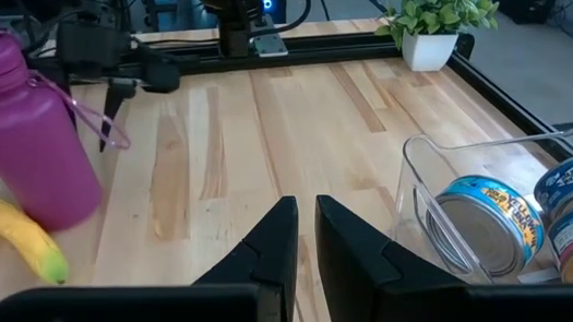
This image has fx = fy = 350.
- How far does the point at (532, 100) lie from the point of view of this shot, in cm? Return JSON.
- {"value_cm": 209.7}
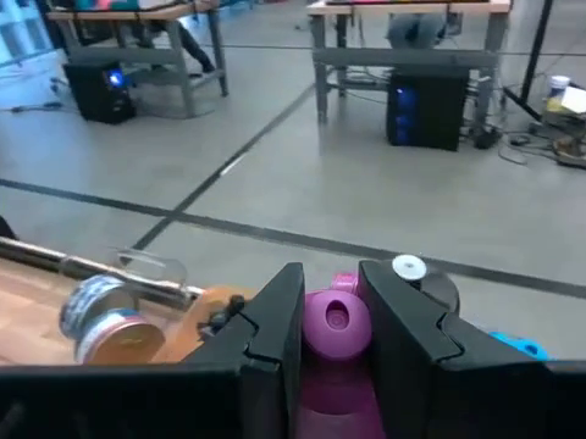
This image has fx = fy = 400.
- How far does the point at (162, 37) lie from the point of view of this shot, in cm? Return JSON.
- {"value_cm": 335.2}
